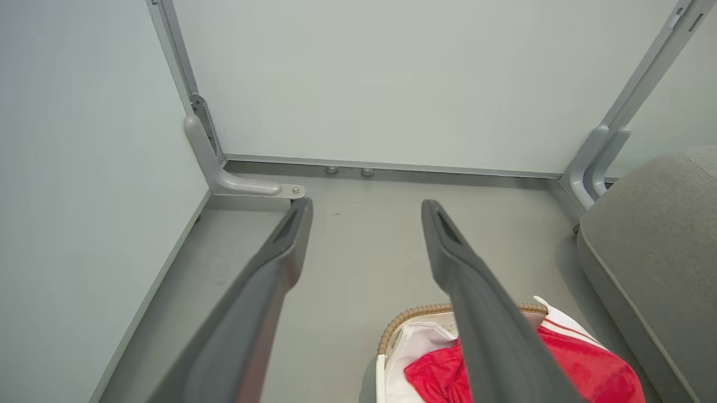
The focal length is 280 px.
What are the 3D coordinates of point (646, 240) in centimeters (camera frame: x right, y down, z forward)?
(45.9, 7.7, 41.2)

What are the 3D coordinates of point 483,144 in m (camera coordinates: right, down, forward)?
(0.312, -0.121, 0.679)

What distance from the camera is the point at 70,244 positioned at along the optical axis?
284 mm

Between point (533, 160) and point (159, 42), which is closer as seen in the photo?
point (159, 42)

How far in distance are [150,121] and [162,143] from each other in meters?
0.043

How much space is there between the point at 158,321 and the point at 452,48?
0.744m

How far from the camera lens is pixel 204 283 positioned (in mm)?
528

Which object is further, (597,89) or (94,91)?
(597,89)

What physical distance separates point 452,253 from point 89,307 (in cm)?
43.9

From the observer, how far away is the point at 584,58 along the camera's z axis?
53.8 cm

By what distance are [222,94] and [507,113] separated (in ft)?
2.098

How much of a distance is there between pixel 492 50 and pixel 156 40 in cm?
58.3

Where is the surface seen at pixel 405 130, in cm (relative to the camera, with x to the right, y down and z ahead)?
(11.3, -14.9, 65.1)

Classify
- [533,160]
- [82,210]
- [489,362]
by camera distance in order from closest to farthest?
1. [489,362]
2. [82,210]
3. [533,160]

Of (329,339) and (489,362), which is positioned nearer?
(489,362)

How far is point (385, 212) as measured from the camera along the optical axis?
69.6 cm

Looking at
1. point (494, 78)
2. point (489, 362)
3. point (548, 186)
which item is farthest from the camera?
point (548, 186)

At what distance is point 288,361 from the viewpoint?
1.448 feet

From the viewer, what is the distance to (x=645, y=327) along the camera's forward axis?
15.87 inches

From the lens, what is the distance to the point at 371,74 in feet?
1.836

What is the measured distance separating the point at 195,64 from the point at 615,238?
858 mm

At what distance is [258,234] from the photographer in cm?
62.3

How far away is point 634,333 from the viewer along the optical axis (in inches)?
16.83
